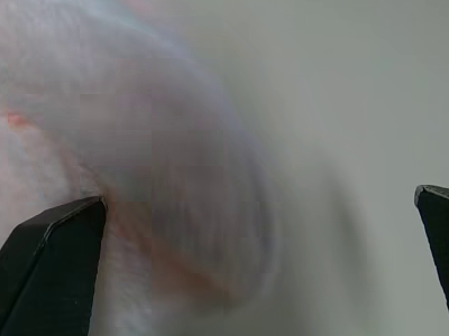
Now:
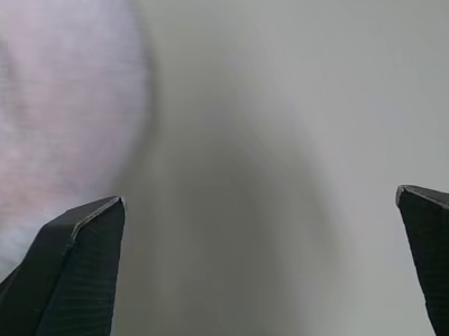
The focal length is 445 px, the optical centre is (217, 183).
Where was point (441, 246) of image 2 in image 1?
on the gripper
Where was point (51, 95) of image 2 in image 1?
hidden
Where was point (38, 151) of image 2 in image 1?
out of view
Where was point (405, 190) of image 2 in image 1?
on the gripper
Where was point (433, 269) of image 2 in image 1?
on the gripper
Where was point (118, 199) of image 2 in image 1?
on the gripper
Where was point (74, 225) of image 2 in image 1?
on the gripper
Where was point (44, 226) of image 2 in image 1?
on the gripper
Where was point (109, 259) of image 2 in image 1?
on the gripper
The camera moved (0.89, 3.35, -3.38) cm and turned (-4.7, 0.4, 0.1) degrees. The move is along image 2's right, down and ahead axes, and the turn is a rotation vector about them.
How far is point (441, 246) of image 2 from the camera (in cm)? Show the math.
Same point in image 1: it moves with the camera, so can't triangulate
Depth by eye ~ 8.4 cm
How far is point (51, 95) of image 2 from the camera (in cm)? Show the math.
Same point in image 1: hidden, so can't triangulate
Depth by eye ~ 13.2 cm
